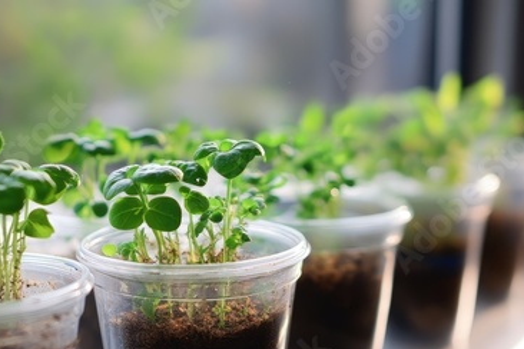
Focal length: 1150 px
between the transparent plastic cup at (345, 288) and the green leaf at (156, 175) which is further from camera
The farther one is the transparent plastic cup.
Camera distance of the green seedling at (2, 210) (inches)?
I'd say 16.2 inches.
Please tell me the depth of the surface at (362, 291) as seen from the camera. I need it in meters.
Depth: 0.555 meters.
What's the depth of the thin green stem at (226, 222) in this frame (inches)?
Roughly 19.4 inches from the viewpoint.
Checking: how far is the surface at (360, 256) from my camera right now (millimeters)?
Roughly 556 millimeters.
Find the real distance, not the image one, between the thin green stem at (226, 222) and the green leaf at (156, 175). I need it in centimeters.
Best guess: 6.7 centimeters.
